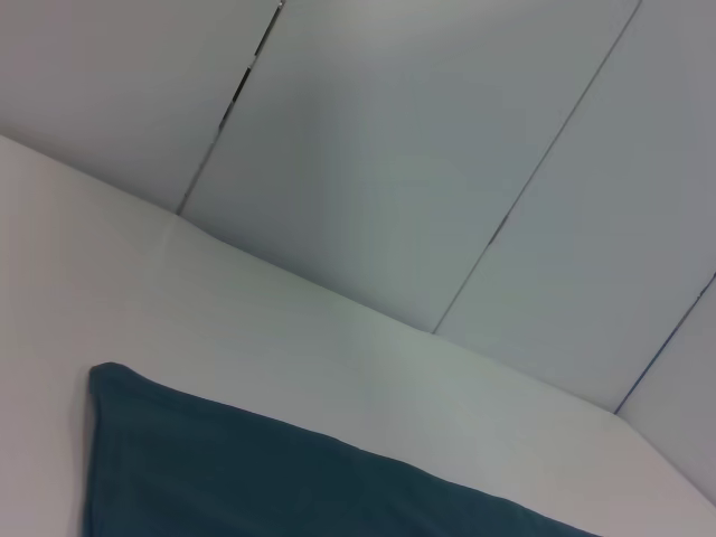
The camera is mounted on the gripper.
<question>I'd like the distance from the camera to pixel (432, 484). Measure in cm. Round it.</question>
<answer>55</answer>
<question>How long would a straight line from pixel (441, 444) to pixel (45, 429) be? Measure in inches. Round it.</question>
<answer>15</answer>
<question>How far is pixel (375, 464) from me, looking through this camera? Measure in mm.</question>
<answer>532</answer>
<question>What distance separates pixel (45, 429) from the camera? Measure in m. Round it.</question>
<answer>0.37</answer>
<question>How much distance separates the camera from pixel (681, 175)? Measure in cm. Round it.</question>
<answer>100</answer>
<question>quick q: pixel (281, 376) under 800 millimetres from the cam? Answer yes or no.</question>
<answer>yes</answer>
